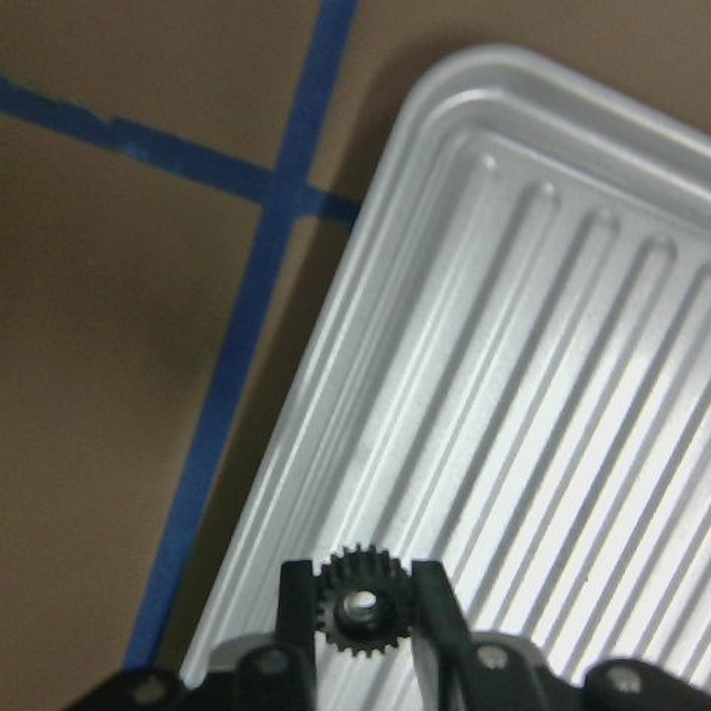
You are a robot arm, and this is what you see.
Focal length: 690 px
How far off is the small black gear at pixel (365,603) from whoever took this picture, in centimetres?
14.8 centimetres

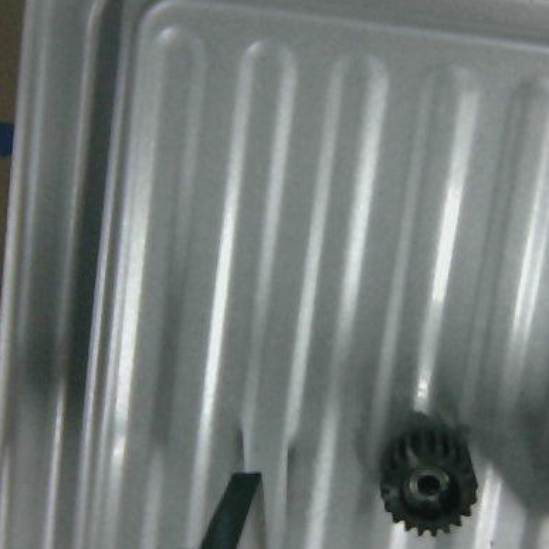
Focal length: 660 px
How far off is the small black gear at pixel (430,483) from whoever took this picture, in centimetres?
15.2 centimetres

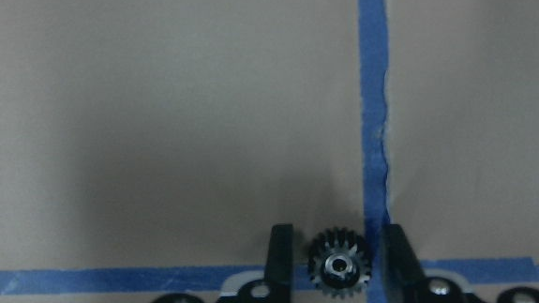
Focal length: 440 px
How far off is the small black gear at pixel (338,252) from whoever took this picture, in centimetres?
15.0 centimetres

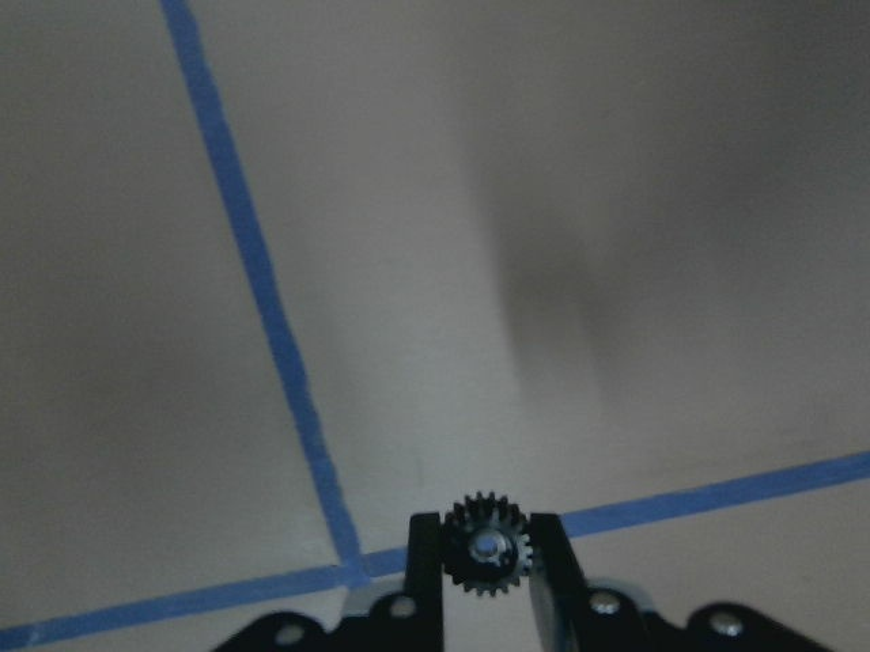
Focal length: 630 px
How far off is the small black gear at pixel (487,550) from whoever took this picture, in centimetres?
14.6 centimetres

